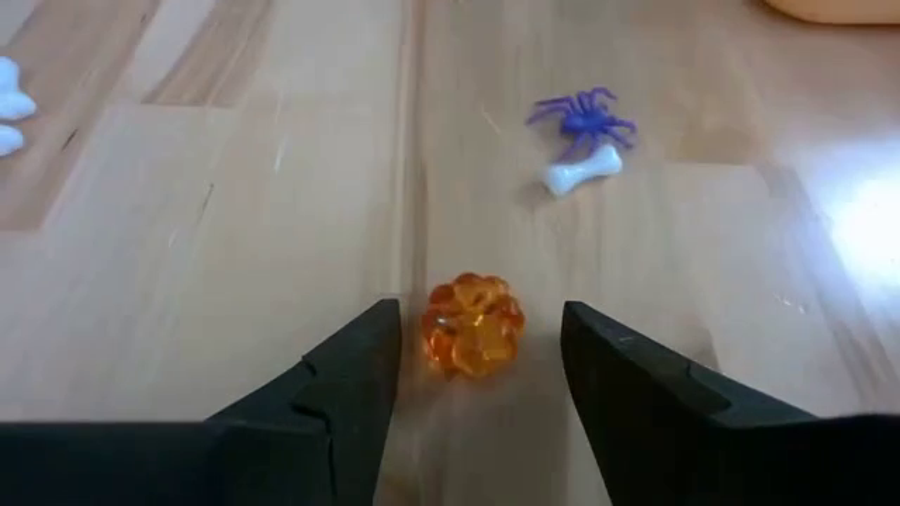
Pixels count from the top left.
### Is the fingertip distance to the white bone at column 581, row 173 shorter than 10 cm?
yes

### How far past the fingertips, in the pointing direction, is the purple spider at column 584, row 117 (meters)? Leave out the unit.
0.057

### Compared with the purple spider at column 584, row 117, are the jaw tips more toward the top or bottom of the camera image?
bottom

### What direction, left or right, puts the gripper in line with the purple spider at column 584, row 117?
right

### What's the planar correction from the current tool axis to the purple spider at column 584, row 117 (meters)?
0.034 right; 0.044 up

